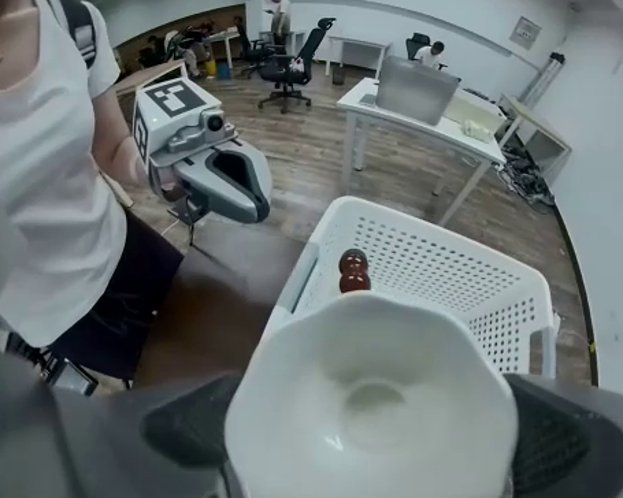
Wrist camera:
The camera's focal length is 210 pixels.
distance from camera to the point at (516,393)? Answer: Around 4.1 cm.
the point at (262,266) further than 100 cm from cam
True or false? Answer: false
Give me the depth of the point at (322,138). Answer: That's 207.2 cm.
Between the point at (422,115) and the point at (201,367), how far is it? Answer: roughly 126.1 cm
